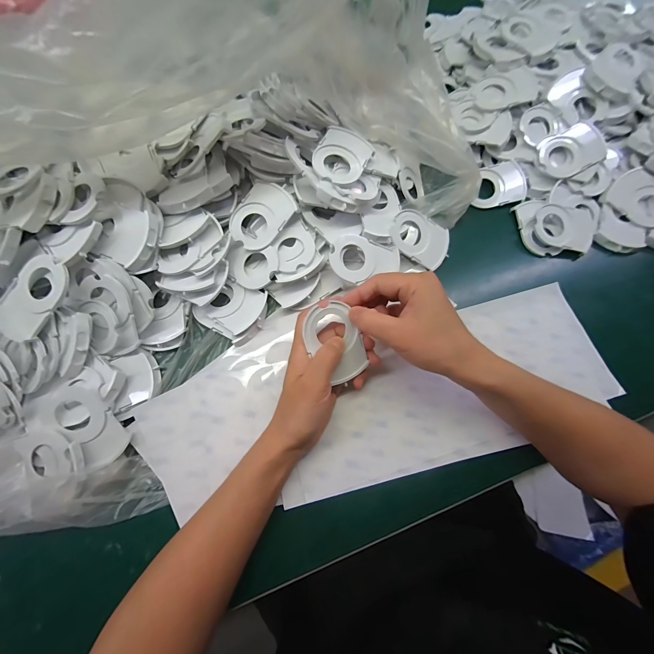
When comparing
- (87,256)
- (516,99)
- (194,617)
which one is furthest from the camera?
(516,99)

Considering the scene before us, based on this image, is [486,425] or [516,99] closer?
[486,425]

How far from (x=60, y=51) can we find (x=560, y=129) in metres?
0.508

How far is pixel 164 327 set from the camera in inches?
12.35

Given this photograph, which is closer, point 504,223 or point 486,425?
point 486,425

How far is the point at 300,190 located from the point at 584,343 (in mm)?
360

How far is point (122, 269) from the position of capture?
0.281 m

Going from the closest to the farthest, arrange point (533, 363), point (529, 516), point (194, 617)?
point (194, 617)
point (533, 363)
point (529, 516)

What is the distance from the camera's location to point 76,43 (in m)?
0.172

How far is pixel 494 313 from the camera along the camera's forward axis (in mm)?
334

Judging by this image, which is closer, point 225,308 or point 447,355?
point 447,355

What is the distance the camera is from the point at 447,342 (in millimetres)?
222

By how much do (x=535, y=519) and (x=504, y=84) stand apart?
40.08 inches

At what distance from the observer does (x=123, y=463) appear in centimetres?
27.3

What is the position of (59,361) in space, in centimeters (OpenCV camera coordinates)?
(-25.3, 3.3, 27.2)

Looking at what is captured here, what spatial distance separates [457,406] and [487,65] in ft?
1.493

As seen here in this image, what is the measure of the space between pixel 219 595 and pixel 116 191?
36.3 cm

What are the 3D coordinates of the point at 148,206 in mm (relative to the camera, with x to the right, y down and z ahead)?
(-179, -121, 289)

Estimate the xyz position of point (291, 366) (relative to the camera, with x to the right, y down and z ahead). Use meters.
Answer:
(-0.031, 0.034, 0.254)

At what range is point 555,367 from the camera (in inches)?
12.50

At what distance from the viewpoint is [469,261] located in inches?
13.82

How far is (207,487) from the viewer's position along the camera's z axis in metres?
0.276

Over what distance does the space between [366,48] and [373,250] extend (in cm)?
22.0
